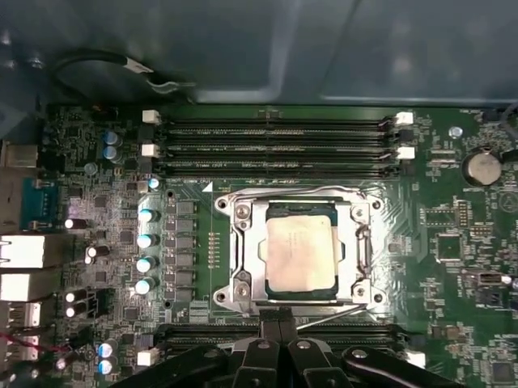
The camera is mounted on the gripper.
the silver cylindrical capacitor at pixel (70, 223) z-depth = 182 mm.
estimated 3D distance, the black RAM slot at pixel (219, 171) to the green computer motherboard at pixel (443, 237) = 143 mm.
